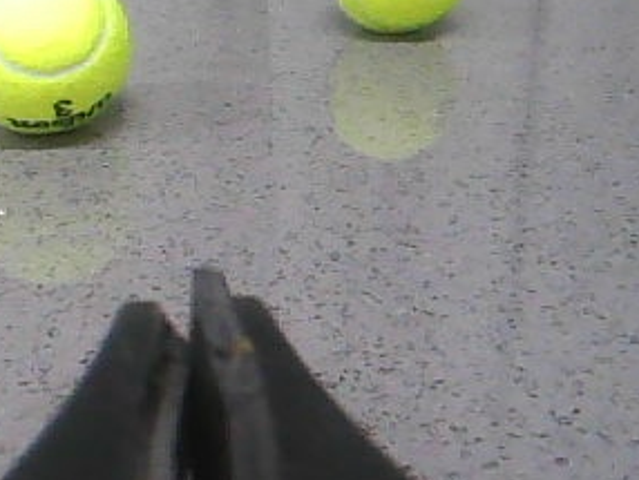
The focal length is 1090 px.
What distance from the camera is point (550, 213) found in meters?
0.368

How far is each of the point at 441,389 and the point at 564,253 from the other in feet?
0.274

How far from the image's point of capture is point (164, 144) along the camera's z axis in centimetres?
42.4

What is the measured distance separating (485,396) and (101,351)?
180 millimetres

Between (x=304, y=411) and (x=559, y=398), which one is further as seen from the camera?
(x=559, y=398)

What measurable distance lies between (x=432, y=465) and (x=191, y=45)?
0.333 m

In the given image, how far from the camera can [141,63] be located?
516 millimetres

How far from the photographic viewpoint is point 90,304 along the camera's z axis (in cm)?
31.4

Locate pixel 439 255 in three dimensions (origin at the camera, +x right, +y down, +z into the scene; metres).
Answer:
(0.036, 0.004, 0.342)

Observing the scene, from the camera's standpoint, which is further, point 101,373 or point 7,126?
point 7,126

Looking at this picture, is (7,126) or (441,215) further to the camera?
(7,126)

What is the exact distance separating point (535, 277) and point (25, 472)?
0.853 feet

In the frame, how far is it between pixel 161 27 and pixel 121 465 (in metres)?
0.509

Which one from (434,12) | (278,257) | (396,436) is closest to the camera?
(396,436)

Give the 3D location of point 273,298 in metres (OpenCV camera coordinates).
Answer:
(-0.013, 0.017, 0.319)

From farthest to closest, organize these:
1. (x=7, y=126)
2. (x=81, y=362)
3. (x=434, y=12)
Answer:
(x=434, y=12)
(x=7, y=126)
(x=81, y=362)

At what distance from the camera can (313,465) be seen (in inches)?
3.35

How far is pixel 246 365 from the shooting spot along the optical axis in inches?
4.02

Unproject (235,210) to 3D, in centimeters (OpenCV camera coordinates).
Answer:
(-2.8, -1.0, 37.0)

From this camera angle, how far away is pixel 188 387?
113 mm

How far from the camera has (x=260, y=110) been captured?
0.455 meters

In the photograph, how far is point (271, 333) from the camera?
0.112 m

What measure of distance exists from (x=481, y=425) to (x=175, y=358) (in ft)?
0.549
